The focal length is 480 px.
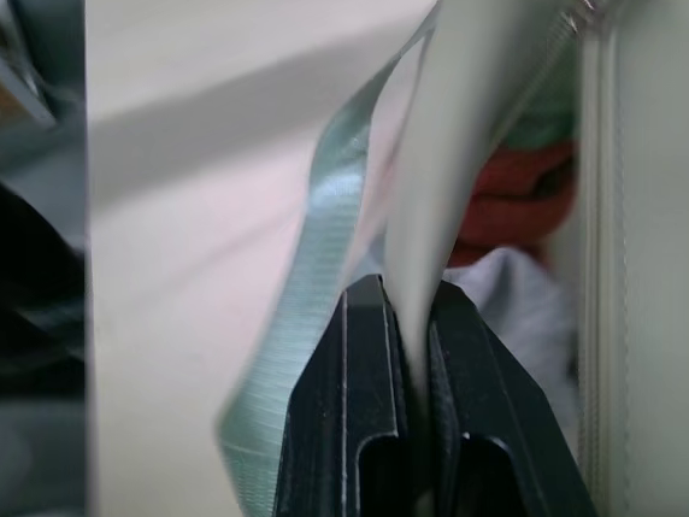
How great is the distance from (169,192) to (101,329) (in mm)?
91

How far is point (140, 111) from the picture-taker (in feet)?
1.070

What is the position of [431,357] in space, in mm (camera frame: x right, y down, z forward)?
(13, 14, 69)

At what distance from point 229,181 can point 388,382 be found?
25.2 centimetres

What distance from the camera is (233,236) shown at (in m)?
0.275

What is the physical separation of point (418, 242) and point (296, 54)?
30.1 centimetres

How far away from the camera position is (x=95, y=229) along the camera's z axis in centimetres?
29.1

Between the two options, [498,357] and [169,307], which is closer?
[498,357]

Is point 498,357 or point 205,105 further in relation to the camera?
point 205,105

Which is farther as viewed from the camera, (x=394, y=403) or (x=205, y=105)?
(x=205, y=105)

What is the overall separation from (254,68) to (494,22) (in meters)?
0.286

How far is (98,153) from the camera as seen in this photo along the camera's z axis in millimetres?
314

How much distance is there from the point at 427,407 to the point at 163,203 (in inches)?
10.35

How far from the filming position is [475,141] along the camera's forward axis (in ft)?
0.250

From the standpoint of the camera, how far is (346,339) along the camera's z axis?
68 mm

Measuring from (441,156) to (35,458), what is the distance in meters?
0.427

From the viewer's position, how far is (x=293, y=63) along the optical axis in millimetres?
332

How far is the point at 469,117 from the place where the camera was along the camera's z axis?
0.076 meters

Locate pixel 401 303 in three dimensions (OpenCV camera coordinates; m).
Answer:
(0.009, 0.007, 0.073)

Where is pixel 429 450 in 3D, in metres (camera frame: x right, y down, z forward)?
(0.012, 0.027, 0.066)

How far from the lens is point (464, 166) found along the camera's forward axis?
0.247ft
